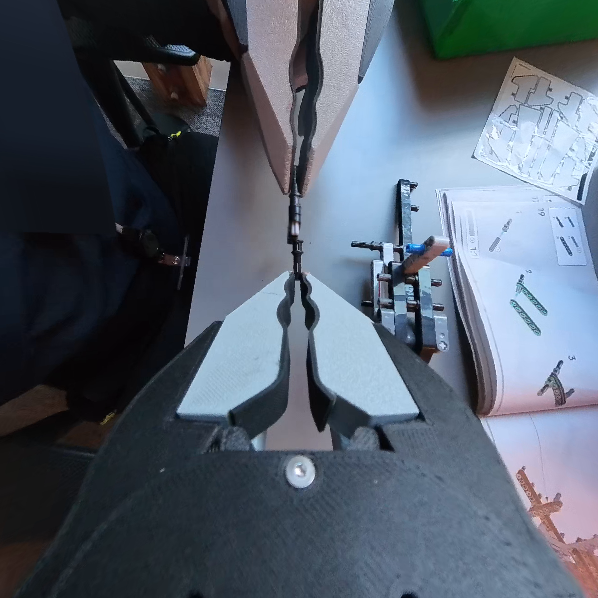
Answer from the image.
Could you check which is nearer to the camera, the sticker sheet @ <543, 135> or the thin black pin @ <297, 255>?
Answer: thin black pin
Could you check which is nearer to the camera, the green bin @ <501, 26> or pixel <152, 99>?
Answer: green bin @ <501, 26>
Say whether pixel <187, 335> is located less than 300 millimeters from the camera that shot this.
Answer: Yes.
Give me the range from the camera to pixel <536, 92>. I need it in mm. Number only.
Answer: 242
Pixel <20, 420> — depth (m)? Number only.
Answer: 0.875
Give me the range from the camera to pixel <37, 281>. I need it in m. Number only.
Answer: 0.211
